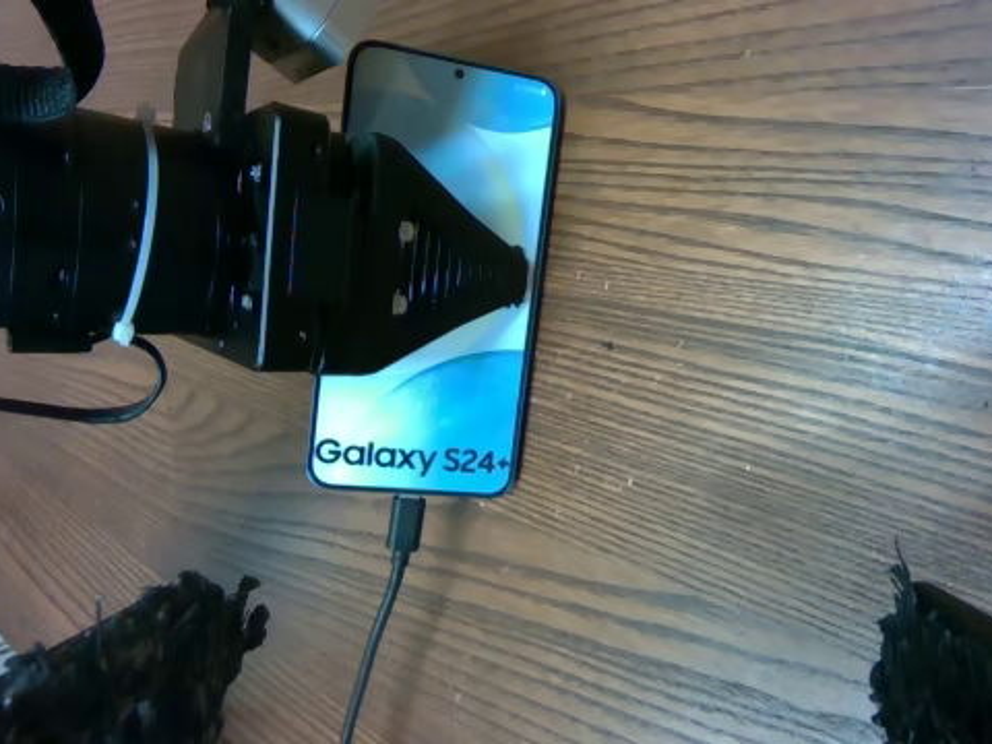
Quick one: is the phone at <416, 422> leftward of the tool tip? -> yes
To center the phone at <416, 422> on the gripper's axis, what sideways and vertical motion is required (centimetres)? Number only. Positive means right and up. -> [-5.8, -5.2]
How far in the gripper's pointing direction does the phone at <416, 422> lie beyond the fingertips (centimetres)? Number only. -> 14.8
